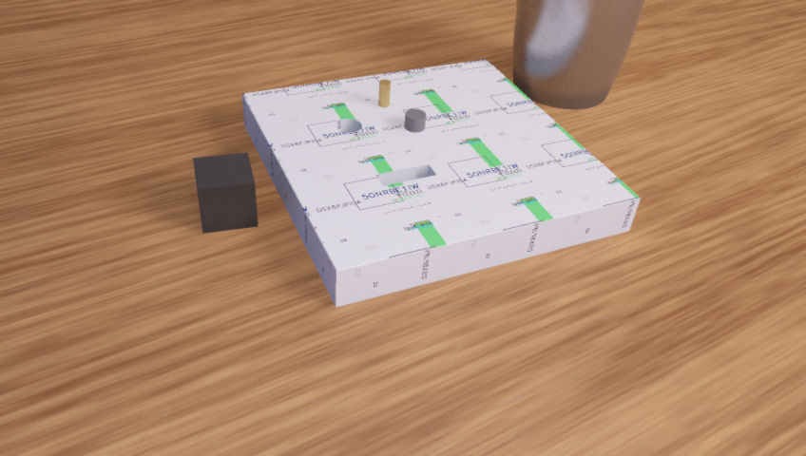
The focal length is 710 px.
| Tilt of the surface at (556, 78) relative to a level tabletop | 82 deg |
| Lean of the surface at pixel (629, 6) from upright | 0 deg |
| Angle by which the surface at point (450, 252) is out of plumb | 0 deg |
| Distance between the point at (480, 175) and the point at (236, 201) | 15.0 centimetres |
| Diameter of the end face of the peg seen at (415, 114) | 1.4 centimetres |
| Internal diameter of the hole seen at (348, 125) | 1.8 centimetres |
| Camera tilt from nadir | 51 deg |
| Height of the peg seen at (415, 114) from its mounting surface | 1.0 centimetres |
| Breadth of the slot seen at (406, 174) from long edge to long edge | 1.2 centimetres |
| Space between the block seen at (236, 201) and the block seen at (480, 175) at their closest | 1.7 centimetres |
